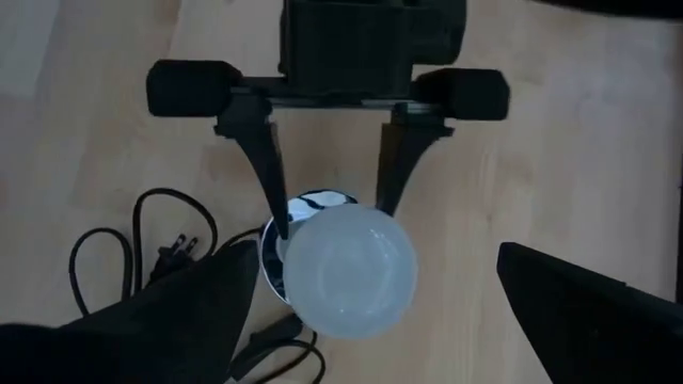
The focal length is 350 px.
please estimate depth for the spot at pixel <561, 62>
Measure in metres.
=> 0.342 metres
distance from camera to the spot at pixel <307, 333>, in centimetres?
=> 28.0 centimetres
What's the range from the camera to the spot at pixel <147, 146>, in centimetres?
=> 27.2 centimetres
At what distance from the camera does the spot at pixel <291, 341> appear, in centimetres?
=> 26.5 centimetres
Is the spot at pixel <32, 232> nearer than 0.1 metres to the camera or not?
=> No
